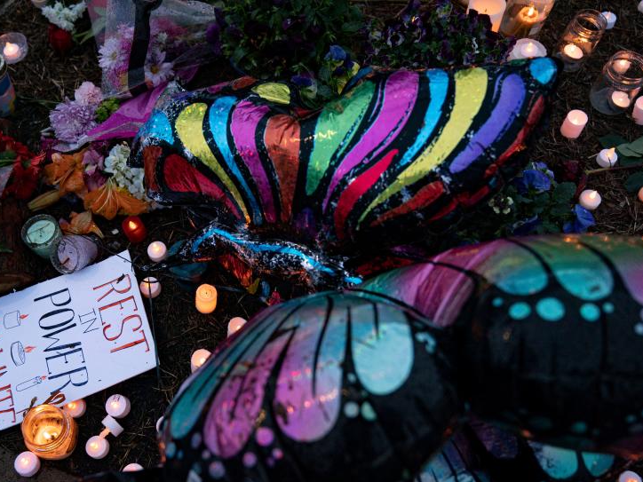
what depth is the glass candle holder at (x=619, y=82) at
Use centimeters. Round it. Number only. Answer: 138
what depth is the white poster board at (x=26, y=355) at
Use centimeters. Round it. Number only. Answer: 128
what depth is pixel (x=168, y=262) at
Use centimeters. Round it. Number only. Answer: 127
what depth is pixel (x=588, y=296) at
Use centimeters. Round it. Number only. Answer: 77
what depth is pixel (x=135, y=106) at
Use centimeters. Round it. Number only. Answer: 138
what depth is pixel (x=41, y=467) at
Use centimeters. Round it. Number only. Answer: 123
